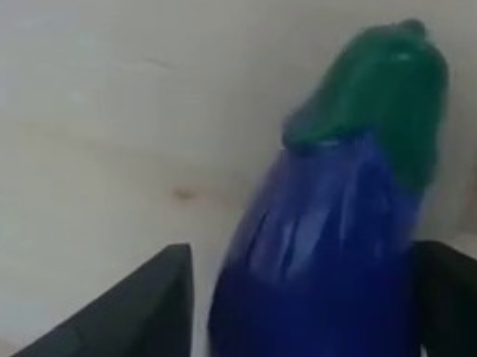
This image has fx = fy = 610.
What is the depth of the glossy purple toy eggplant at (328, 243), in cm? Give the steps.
Real size ≈ 2.8 cm
Edge pixels: (237, 235), (408, 250)
Apparent size = √((408 − 237)² + (250 − 235)²) = 172 px
Distance from the camera = focal length × real size / apparent size = 610 × 2.8 / 172 = 9.9 cm
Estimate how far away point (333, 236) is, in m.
0.094
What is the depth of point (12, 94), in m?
0.122
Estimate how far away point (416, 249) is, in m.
0.103
